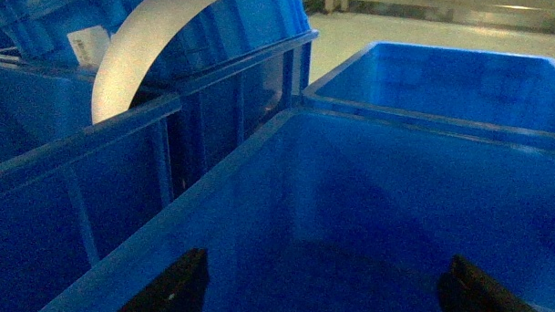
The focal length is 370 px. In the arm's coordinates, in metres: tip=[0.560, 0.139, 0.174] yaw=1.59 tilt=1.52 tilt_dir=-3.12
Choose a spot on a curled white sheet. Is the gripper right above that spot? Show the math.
Curled white sheet: pixel (136, 48)
Where the gripper would land: below the picture
Offset right in the picture ≈ -0.162 m
Offset up in the picture ≈ 0.288 m
Picture right, in the arm's axes = (cos(yaw), sin(yaw)) = (cos(1.59), sin(1.59)) = (-0.019, 1.000)
Picture up, in the arm's axes = (-sin(yaw), cos(yaw)) = (-1.000, -0.019)
Move = offset right * picture right + offset up * picture up = -0.162 * (-0.019, 1.000) + 0.288 * (-1.000, -0.019) = (-0.285, -0.167) m
Goal = tip + move = (0.560, 0.139) + (-0.285, -0.167) = (0.275, -0.028) m
Distance to move = sqrt((-0.285)^2 + (-0.167)^2) = 0.330 m
Lined up (within 0.02 m)? 0.330 >= 0.02, so no
